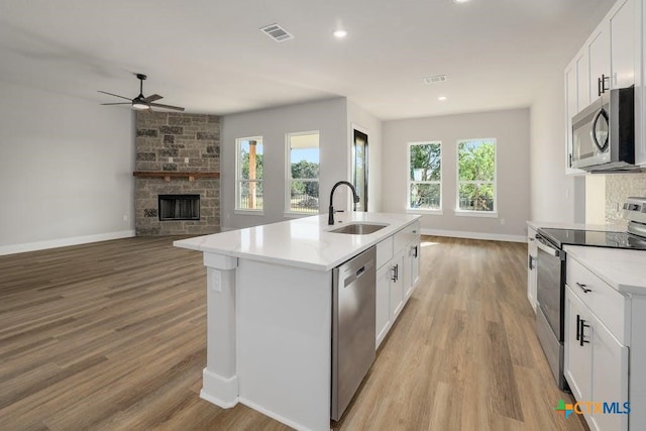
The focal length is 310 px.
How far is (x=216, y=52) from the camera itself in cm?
400

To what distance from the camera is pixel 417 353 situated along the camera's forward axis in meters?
2.24

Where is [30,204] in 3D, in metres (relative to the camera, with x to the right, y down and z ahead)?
(-5.22, -0.20, 5.58)

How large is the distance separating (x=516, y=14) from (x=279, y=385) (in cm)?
383

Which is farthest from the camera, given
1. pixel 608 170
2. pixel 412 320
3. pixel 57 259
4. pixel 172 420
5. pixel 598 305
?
pixel 57 259

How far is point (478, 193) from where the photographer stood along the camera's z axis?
7129 millimetres

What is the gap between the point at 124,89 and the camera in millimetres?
5504

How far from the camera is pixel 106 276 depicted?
406 cm

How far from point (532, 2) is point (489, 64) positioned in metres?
1.45

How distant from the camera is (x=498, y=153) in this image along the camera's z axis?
270 inches

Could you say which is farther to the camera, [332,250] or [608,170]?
[608,170]

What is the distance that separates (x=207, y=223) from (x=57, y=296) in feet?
14.7

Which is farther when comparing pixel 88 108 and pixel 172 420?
pixel 88 108

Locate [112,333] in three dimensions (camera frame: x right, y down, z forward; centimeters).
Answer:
(-168, 94, 250)

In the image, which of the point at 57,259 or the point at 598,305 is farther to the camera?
the point at 57,259

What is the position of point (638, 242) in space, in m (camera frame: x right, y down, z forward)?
(1.78, 0.15, 1.77)

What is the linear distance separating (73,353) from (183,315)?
81 centimetres

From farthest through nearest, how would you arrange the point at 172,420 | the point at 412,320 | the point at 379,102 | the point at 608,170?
the point at 379,102
the point at 412,320
the point at 608,170
the point at 172,420

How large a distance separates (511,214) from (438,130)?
97.7 inches

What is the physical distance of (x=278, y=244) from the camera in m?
1.74

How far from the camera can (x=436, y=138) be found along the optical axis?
24.4 ft

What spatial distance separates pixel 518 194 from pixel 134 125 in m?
8.67

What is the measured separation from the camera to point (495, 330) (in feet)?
8.52
